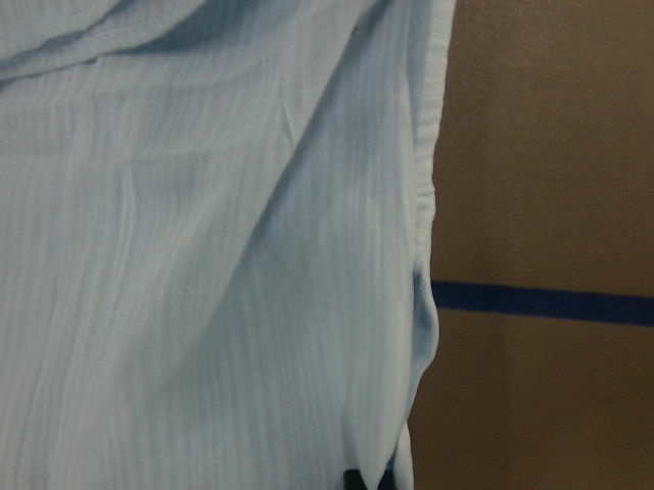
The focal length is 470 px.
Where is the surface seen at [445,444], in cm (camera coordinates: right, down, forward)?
(4.1, 7.0, 16.5)

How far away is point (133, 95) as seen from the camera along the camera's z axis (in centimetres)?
17.7

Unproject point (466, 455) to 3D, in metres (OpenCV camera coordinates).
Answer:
(0.048, 0.074, 0.164)

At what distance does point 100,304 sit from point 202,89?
0.289 feet

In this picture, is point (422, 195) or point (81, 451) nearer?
point (422, 195)

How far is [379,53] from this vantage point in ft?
0.522

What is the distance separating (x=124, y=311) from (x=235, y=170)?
6.5cm

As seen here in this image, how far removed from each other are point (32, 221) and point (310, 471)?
140mm

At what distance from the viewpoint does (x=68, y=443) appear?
177 mm

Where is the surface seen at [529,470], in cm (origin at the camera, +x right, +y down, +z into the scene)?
(6.9, 7.8, 16.2)

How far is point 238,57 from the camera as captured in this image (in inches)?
6.76

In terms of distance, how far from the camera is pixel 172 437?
17.1cm

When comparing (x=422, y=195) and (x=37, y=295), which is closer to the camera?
(x=422, y=195)

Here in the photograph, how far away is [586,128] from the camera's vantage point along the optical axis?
0.161 m

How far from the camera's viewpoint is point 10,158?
0.598ft

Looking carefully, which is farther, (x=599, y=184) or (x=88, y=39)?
(x=88, y=39)

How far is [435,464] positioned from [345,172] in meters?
0.107

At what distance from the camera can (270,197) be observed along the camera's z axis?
166 mm

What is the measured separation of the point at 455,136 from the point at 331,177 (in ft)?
0.150

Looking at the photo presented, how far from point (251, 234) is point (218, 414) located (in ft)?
0.221

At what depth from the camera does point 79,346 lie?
0.176m
